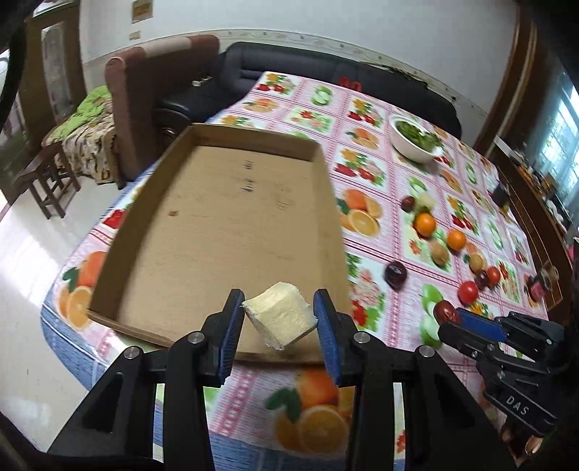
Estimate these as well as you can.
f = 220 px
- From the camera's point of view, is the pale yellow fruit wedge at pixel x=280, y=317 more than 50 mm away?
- Yep.
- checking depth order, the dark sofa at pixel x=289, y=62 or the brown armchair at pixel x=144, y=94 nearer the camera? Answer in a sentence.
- Out of the dark sofa at pixel x=289, y=62 and the brown armchair at pixel x=144, y=94, closest to the camera is the brown armchair.
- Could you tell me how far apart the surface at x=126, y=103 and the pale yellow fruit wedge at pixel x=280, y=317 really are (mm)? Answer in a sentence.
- The straight-line distance between the surface at x=126, y=103 and the pale yellow fruit wedge at pixel x=280, y=317 is 1356 mm.
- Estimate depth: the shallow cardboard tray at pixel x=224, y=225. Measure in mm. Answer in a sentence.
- The picture puts the shallow cardboard tray at pixel x=224, y=225 at a depth of 238 mm.
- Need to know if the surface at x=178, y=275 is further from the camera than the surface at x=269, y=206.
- Nope.
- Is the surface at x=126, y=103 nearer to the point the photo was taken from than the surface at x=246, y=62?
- Yep.
